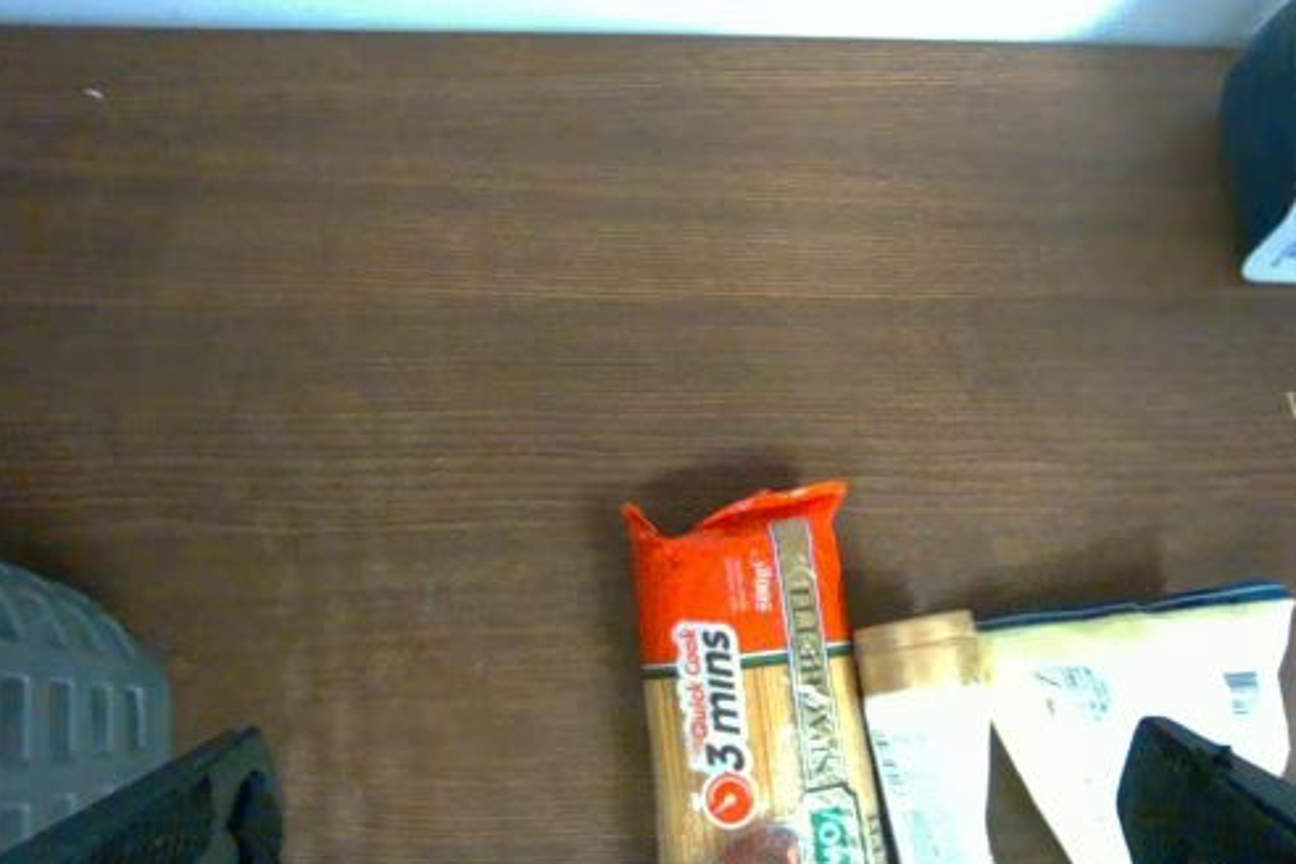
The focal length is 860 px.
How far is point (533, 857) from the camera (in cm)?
33.6
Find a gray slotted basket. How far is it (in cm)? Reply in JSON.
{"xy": [14, 694], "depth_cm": 23.6}
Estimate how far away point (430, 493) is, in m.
0.370
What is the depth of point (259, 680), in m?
0.345
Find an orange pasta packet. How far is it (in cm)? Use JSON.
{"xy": [770, 833], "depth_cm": 31.2}
